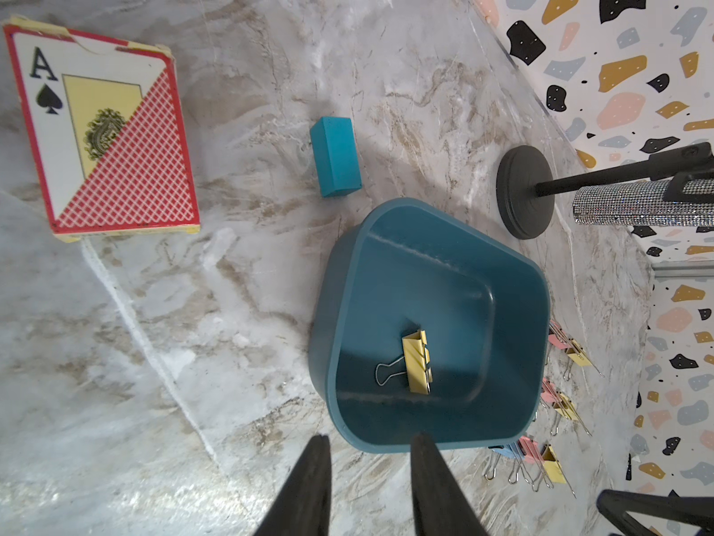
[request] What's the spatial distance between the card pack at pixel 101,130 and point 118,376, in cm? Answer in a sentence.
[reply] Point 118,376 lies at a distance from the card pack at pixel 101,130 of about 12.7 cm.
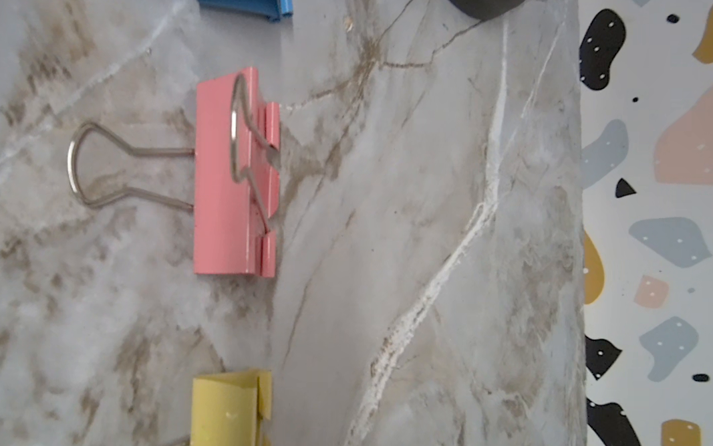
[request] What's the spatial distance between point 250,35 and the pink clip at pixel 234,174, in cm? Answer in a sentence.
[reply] The pink clip at pixel 234,174 lies at a distance from point 250,35 of about 5.3 cm.
